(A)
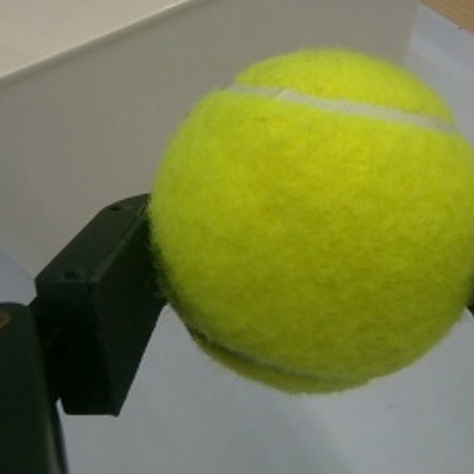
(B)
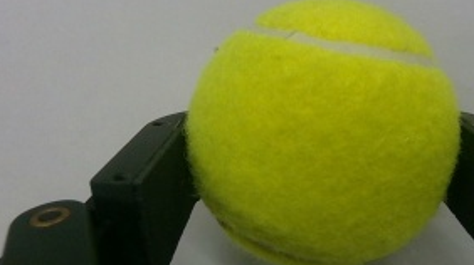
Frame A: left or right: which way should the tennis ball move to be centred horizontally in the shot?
left

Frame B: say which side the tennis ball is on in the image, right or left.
right

